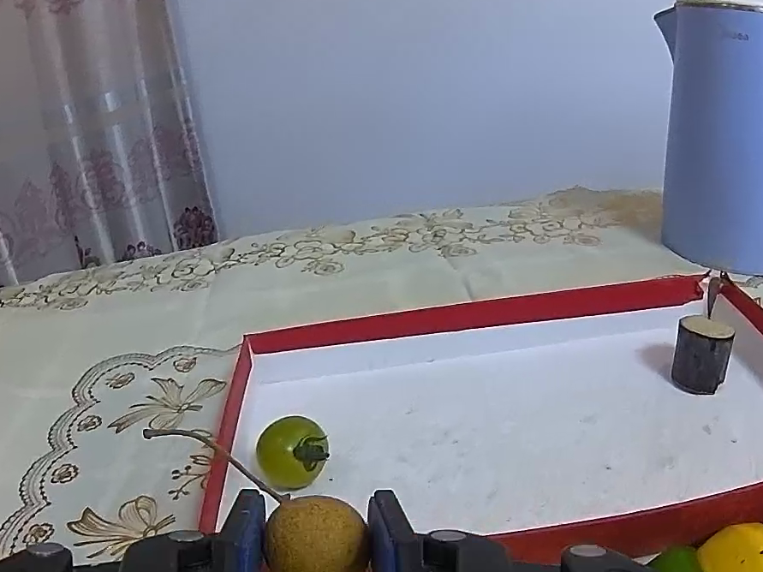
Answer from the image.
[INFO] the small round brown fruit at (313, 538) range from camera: 12.5 cm
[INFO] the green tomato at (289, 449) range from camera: 29.2 cm
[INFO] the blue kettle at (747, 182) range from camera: 42.1 cm
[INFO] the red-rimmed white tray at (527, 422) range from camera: 32.4 cm
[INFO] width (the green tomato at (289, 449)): 3.5 cm
